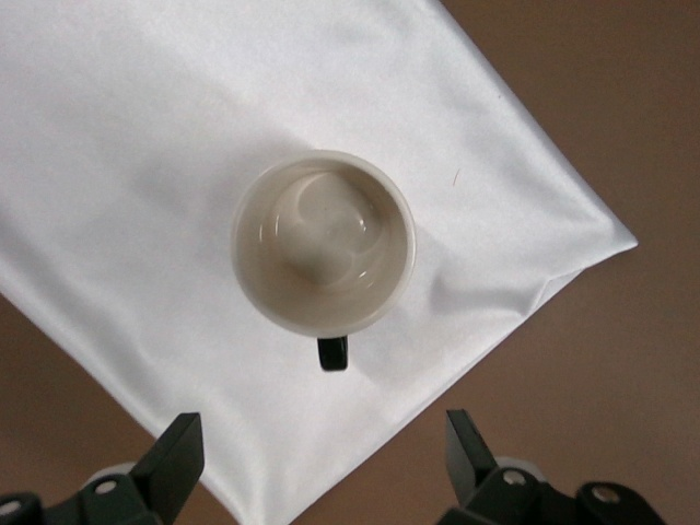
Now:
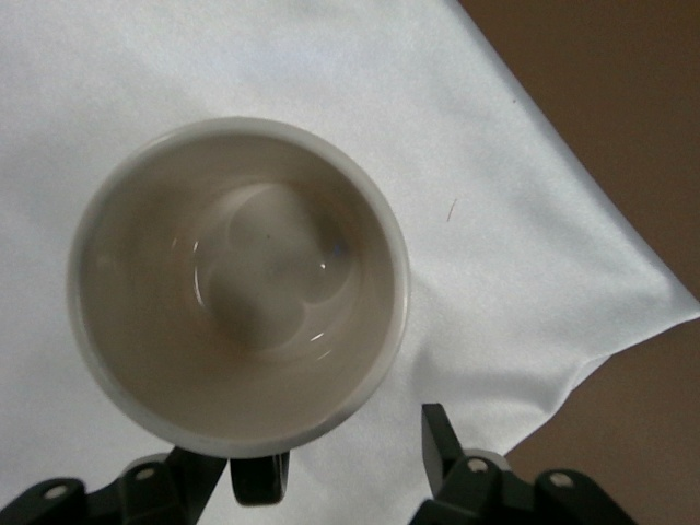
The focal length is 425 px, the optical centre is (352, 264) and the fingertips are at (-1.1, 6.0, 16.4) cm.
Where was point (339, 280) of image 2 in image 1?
[375, 236]
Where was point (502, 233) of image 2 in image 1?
[493, 192]
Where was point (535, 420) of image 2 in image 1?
[515, 321]
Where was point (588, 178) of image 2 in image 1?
[556, 150]
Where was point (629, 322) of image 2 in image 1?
[582, 251]
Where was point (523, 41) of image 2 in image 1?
[507, 48]
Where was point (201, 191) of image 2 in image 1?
[283, 184]
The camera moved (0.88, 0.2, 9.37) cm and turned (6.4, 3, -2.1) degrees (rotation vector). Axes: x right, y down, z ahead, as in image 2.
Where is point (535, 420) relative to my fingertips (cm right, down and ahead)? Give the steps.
In image 1: (515, 321)
Lens distortion: small
With the camera's turn undone = (515, 321) rotated by (-6.4, -3, 2.1) degrees = (490, 374)
Parallax in y = 374 - 420 = -46 px
Pixels from centre = 374 - 264 = 110 px
Depth = (focal length · move down - pixels from centre · move ahead) / parallax = (425 · 0.2 - 110 · 9.37) / (-46) = (85 - 1030.7) / (-46) = -945.7 / (-46) = 20.6 cm
Right of the camera = (x - centre x) · depth / focal length = (535 - 352) · 20.6 / 425 = 8.9 cm
Down from the camera = (y - centre y) · depth / focal length = (420 - 264) · 20.6 / 425 = 7.6 cm
Offset = (right, down, depth) - fingertips = (8.9, 7.6, 20.6) - (-1.1, 6.0, 16.4) = (10.0, 1.6, 4.2) cm
If I closed now, would that point be between the fingertips? no
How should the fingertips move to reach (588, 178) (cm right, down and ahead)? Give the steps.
In image 1: (556, 150)
Lens distortion: small
With the camera's turn undone = (556, 150) rotated by (-6.4, -3, 2.1) degrees = (528, 208)
Parallax in x = 528 - 588 = -60 px
Pixels from centre = 528 - 352 = 176 px
Depth = (focal length · move right - pixels from centre · move ahead) / parallax = (425 · 0.88 - 176 · 9.37) / (-60) = (374 - 1649.12) / (-60) = -1275.12 / (-60) = 21.3 cm
Right of the camera ≈ 12.0 cm
Down from the camera ≈ -4.3 cm
Offset = (right, down, depth) - fingertips = (12.0, -4.3, 21.3) - (-1.1, 6.0, 16.4) = (13.1, -10.3, 4.9) cm
If I closed now, would that point be between the fingertips? no
